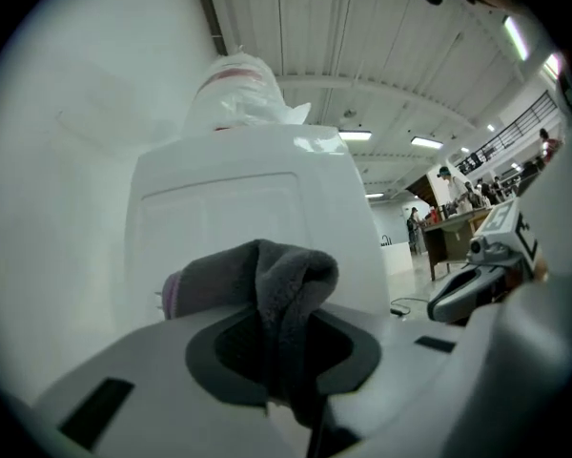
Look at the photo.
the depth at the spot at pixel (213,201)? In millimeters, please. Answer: 137 mm from the camera.
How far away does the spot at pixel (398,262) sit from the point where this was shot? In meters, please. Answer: It's about 2.374 m away.
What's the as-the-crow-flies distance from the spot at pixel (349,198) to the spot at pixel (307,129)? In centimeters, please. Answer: The distance is about 10.8 cm.
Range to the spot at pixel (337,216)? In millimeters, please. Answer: Roughly 140 mm.
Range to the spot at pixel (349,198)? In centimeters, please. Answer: About 14.5 cm from the camera.
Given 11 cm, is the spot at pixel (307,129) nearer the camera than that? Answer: no
